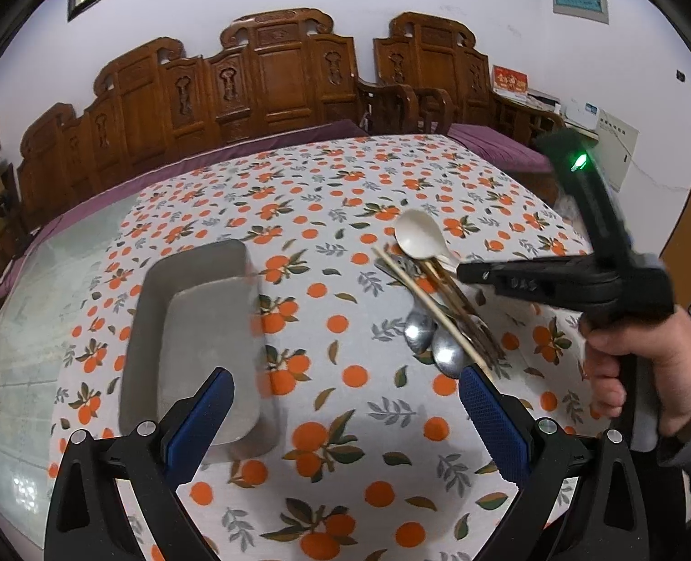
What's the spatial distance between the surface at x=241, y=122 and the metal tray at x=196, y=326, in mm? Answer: In the real scene, the surface at x=241, y=122 and the metal tray at x=196, y=326 are separated by 1151 mm, point to point.
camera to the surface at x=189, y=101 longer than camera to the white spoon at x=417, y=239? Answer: Yes.
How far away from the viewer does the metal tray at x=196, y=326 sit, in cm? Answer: Relative to the camera, the metal tray at x=196, y=326 sits at a depth of 26.1 cm.
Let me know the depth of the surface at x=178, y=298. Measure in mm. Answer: The distance between the lens and the surface at x=178, y=298 is 288 mm.
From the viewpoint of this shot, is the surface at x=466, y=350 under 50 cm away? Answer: Yes.
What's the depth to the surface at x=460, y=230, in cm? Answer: From the lens, the surface at x=460, y=230 is about 36.8 cm away.
